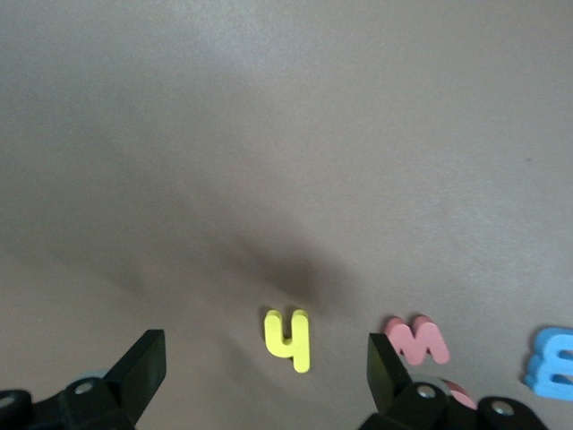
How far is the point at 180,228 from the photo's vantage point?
186 mm

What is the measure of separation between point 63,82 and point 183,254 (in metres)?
0.108

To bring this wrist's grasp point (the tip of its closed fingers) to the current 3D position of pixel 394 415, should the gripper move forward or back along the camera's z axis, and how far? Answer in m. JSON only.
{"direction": "back", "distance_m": 0.075}

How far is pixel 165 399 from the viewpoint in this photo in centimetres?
20.3

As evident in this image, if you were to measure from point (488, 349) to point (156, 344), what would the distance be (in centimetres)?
17.0

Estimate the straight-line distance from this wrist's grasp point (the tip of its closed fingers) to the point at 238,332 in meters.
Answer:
0.035

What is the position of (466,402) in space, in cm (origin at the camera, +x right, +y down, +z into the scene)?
(9.6, 9.9, 18.5)

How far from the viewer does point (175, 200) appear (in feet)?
0.603

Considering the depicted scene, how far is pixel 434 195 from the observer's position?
0.175m

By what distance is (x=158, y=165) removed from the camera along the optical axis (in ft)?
0.594

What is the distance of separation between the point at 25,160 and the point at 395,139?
7.69 inches

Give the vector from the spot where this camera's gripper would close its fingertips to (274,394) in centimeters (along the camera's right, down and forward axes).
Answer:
(0.2, 3.9, 3.5)

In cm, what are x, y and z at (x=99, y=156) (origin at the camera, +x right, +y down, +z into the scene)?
(-10.0, -3.3, 18.2)

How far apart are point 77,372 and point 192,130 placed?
0.519 feet

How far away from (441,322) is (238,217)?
0.123 m

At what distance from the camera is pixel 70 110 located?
17.9cm

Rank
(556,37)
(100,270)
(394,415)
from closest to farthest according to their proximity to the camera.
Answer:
(394,415), (556,37), (100,270)

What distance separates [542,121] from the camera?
166mm

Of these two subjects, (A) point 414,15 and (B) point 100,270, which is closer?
(A) point 414,15

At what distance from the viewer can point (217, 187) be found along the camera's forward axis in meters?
0.181

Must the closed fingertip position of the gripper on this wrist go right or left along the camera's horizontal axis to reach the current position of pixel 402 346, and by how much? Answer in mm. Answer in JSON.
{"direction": "right", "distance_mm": 70}

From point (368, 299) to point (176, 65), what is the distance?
0.156m

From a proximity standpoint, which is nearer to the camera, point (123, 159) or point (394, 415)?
point (394, 415)

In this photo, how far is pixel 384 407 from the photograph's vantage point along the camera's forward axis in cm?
12.0

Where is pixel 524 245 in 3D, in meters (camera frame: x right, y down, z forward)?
(0.121, 0.014, 0.177)

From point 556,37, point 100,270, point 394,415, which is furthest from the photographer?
point 100,270
